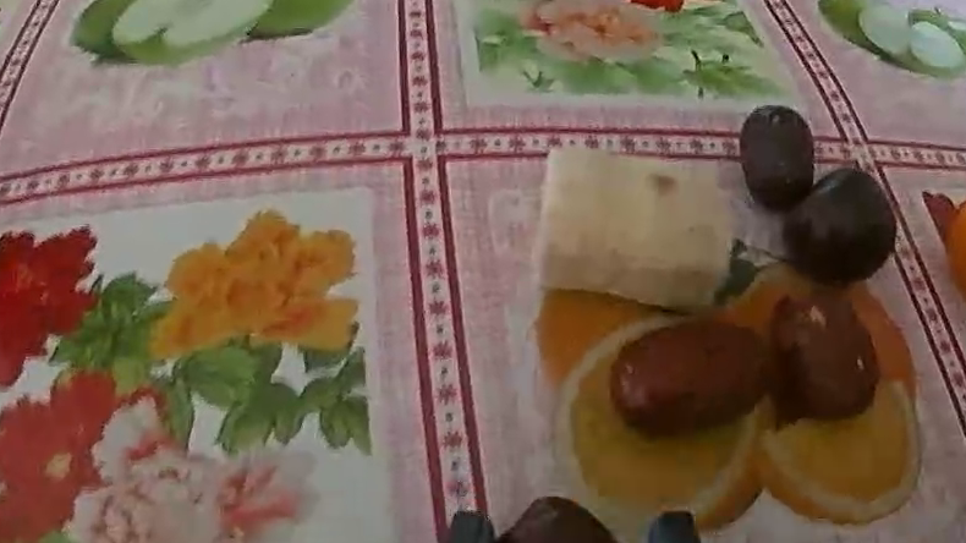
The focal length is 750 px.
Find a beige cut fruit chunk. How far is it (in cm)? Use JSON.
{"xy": [642, 230], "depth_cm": 13.8}
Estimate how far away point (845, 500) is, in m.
0.146
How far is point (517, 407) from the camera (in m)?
0.143
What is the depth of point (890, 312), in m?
0.173
